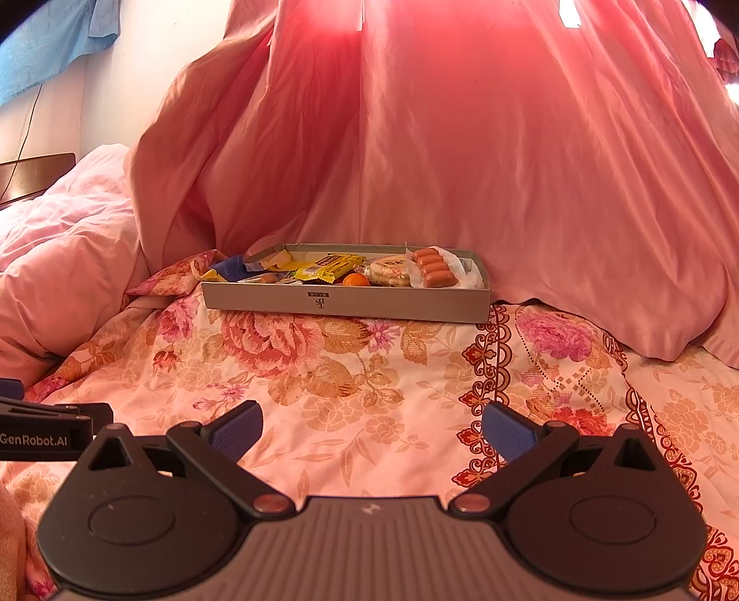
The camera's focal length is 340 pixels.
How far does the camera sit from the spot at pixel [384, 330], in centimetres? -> 36.1 cm
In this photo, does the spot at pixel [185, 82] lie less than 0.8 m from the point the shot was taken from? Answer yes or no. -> yes
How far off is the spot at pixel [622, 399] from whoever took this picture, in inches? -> 10.5 in
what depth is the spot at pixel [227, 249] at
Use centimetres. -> 57.8 cm
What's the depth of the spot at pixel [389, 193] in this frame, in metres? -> 0.537 m
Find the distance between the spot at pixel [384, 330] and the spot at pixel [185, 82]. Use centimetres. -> 52.2 cm
